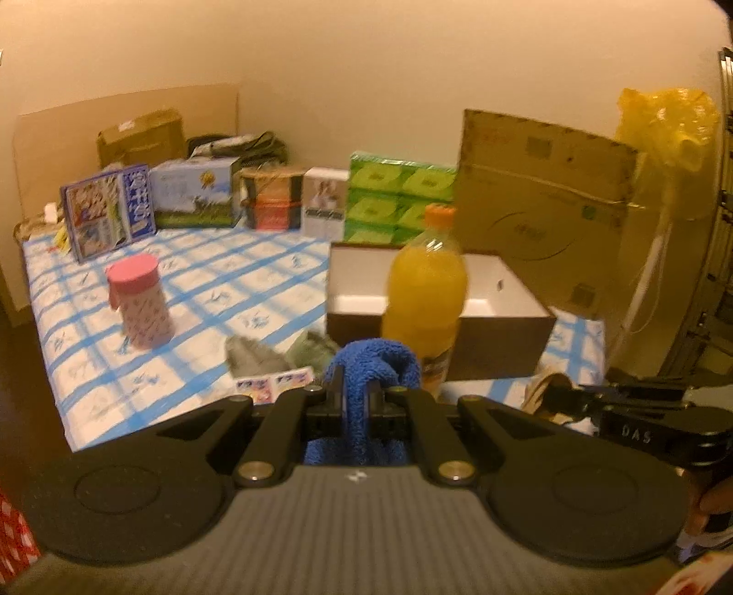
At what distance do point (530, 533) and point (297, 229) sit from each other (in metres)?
1.015

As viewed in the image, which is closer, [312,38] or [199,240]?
[199,240]

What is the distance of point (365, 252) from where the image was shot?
0.648m

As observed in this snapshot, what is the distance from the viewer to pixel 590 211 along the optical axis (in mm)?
573

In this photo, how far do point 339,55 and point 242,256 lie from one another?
113.9 centimetres

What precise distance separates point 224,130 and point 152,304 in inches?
67.90

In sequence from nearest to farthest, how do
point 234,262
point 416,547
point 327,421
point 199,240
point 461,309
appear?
1. point 416,547
2. point 327,421
3. point 461,309
4. point 234,262
5. point 199,240

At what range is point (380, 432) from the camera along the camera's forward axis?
96mm

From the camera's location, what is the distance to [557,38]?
2.604 ft

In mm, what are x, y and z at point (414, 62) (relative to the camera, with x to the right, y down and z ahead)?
(238, -925, 1157)

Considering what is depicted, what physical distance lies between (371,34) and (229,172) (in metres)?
0.932

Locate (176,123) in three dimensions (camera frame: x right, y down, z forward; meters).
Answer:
(-0.876, -0.803, 1.350)

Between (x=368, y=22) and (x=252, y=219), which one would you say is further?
(x=368, y=22)

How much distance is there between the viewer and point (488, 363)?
47.9 centimetres

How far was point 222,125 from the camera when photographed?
1.781 m

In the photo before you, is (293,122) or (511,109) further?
(293,122)

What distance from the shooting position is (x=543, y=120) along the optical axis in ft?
3.207

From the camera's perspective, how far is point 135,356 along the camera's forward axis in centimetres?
46.9

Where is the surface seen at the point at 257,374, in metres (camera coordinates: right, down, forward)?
(-0.123, 0.106, 0.404)

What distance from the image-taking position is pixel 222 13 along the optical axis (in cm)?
143.0

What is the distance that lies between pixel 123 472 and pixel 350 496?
0.150 ft

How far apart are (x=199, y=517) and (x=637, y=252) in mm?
1239

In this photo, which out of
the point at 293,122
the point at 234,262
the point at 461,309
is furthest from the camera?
the point at 293,122
